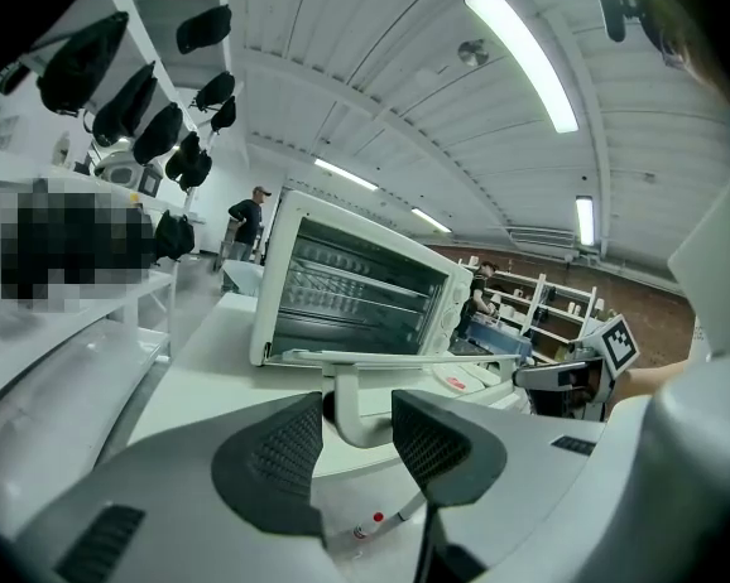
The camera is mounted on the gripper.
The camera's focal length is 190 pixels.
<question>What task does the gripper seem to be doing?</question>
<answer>Opening or closing the toaster oven's door</answer>
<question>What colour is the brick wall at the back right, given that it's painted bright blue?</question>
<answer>It's brown, not bright blue.</answer>
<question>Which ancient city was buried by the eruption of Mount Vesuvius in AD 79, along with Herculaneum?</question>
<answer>Pompeii was buried by the eruption of Mount Vesuvius in AD 79.</answer>
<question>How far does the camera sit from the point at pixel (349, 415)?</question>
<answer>0.3 feet.</answer>
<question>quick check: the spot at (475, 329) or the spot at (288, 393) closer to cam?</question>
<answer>The spot at (288, 393).</answer>
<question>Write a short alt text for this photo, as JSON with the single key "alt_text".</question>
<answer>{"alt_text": "Wide-angle view from a gripper with dark jaws at a white toaster oven on a table in a workshop"}</answer>
